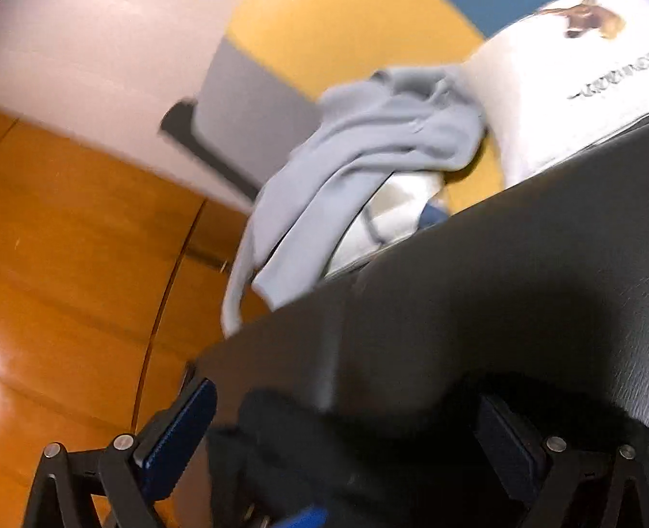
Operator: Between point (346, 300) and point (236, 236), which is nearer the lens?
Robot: point (346, 300)
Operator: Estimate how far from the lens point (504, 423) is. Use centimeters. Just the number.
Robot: 7.3
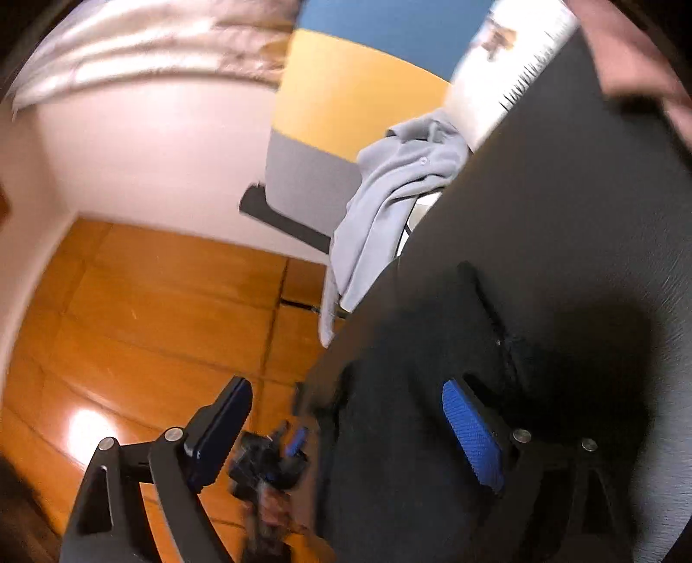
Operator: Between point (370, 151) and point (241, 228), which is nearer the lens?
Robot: point (370, 151)
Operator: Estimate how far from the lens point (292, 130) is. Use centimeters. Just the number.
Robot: 72.6
